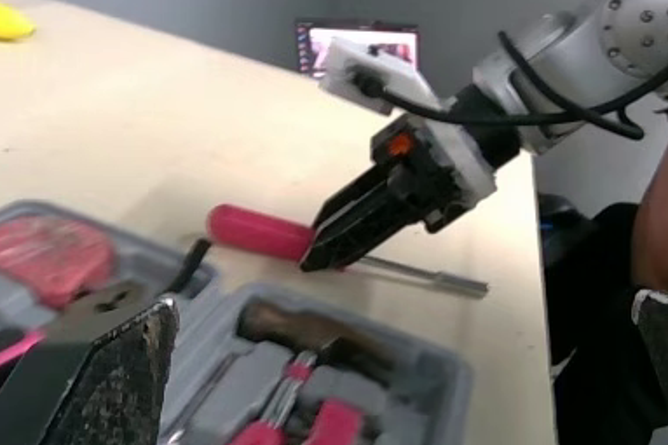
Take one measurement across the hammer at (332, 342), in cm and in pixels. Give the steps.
True span ≈ 7.3 cm
Opposite edges: (241, 312), (393, 363)
Span in the image = √((393 - 241)² + (363 - 312)²) = 160 px
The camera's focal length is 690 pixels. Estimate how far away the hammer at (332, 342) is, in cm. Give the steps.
Distance = focal length × true span / span in the image = 690 × 7.3 / 160 = 31.5 cm
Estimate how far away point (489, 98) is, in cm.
34.4
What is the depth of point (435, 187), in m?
0.347
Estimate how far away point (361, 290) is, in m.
0.386
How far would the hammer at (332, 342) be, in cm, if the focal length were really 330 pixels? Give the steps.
Distance = focal length × true span / span in the image = 330 × 7.3 / 160 = 15.1 cm
